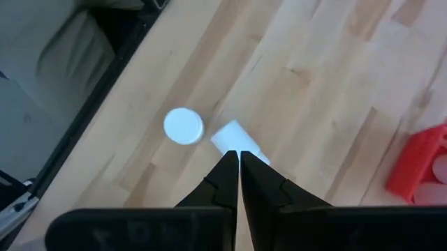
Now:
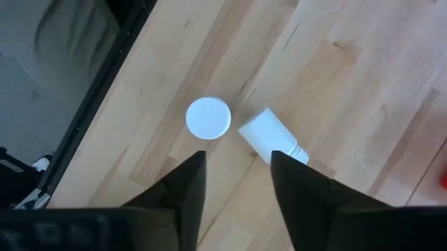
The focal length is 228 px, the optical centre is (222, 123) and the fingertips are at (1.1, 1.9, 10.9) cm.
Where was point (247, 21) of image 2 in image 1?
[220, 51]
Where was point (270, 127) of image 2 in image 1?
[236, 135]
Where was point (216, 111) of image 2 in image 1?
[189, 118]
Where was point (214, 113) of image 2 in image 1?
[187, 120]
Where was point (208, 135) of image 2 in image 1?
[183, 140]
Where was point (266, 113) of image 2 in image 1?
[233, 124]
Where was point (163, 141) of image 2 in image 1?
[147, 148]
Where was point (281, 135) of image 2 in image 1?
[246, 143]
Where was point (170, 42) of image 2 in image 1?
[156, 66]
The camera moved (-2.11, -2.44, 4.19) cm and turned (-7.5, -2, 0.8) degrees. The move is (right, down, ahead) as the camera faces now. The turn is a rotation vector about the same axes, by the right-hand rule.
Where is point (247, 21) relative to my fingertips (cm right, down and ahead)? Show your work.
In image 1: (220, 51)
Lens distortion: small
With the camera's turn undone = (220, 51) rotated by (7.5, 2, -0.8) degrees = (227, 17)
Parallax in x = 227 - 247 = -20 px
Pixels from centre = 227 - 222 = 5 px
Depth = (focal length * move right - pixels from centre * move ahead) / parallax = (228 * (-2.11) - 5 * 4.19) / (-20) = (-481.08 - 20.95) / (-20) = -502.03 / (-20) = 25.1 cm
Right of the camera ≈ 2.7 cm
Down from the camera ≈ -11.4 cm
From the fingertips = (right, down, depth) - fingertips = (2.7, -11.4, 25.1) - (1.1, 1.9, 10.9) = (1.6, -13.3, 14.2) cm
Would closing now pinch that exact spot? no
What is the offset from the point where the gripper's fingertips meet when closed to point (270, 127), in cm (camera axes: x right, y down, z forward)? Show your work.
In image 1: (236, 135)
Lens distortion: small
With the camera's turn undone = (236, 135) rotated by (7.5, 2, -0.8) degrees = (244, 105)
Parallax in x = 244 - 270 = -26 px
Pixels from centre = 244 - 222 = 22 px
Depth = (focal length * move right - pixels from centre * move ahead) / parallax = (228 * (-2.11) - 22 * 4.19) / (-26) = (-481.08 - 92.18) / (-26) = -573.26 / (-26) = 22.0 cm
Right of the camera = (x - centre x) * depth / focal length = (270 - 222) * 22.0 / 228 = 4.6 cm
Down from the camera = (y - centre y) * depth / focal length = (127 - 123) * 22.0 / 228 = 0.4 cm
From the fingertips = (right, down, depth) - fingertips = (4.6, 0.4, 22.0) - (1.1, 1.9, 10.9) = (3.5, -1.5, 11.1) cm
Would closing now pinch that exact spot? no
